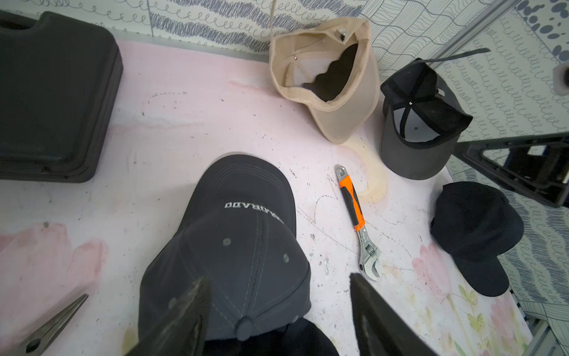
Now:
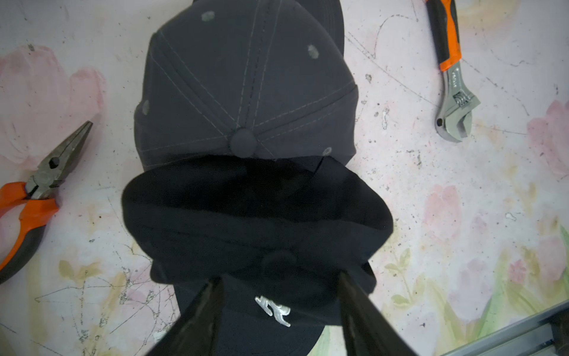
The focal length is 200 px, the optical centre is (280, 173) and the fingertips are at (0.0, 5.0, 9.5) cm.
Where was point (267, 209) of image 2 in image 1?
out of view
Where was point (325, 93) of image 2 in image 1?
[294, 282]
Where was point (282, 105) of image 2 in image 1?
[269, 297]
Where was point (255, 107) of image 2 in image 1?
[253, 301]
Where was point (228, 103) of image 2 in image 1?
[236, 301]
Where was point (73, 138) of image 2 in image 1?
[63, 315]
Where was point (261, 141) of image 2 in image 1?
[255, 324]
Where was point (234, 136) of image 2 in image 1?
[240, 325]
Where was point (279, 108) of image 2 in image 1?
[267, 298]
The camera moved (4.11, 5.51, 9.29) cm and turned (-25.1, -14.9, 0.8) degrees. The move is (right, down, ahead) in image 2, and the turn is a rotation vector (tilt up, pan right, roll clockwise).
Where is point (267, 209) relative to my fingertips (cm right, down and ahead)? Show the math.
Match in image 1: out of view, so can't triangulate
Depth ~ 11.7 cm
Right of the camera = (x - centre x) * depth / focal length = (267 - 280) * 11.7 / 200 = -0.8 cm
Down from the camera = (y - centre y) * depth / focal length = (209 - 173) * 11.7 / 200 = 2.1 cm
From the fingertips = (right, down, depth) - fingertips = (-0.8, 2.1, 11.7) - (0.0, 5.0, 9.5) = (-0.8, -2.9, 2.2) cm
Between the fingers? no
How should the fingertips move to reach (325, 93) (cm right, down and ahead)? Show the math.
Match in image 1: (294, 282)
Lens distortion: small, but non-square pixels can throw off triangulation
Depth ~ 12.3 cm
Right of the camera ~ 2.8 cm
Down from the camera ~ -4.6 cm
From the fingertips = (right, down, depth) - fingertips = (2.8, -4.6, 12.3) - (0.0, 5.0, 9.5) = (2.8, -9.6, 2.8) cm
Between the fingers? no
